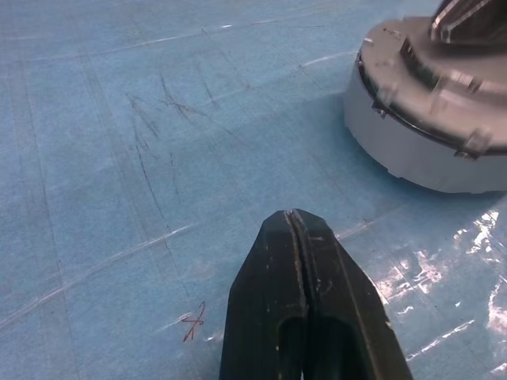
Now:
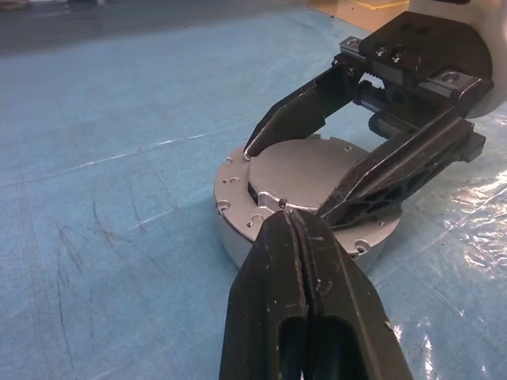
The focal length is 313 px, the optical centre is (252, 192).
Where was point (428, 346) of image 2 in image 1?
out of view
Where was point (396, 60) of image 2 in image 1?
out of view
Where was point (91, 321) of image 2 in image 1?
[174, 181]
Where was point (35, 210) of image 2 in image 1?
[103, 81]
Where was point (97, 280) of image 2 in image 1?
[176, 146]
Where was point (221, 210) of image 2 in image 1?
moved
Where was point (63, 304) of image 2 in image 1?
[145, 164]
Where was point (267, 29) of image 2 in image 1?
out of view
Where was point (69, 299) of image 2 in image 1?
[150, 160]
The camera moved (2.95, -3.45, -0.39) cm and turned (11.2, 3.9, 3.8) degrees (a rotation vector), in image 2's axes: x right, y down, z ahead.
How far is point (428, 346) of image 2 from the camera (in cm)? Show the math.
In image 1: out of view, so can't triangulate
Estimated depth ≈ 14.3 cm
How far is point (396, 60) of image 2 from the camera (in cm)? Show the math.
In image 1: out of view, so can't triangulate
Estimated depth ≈ 13.3 cm
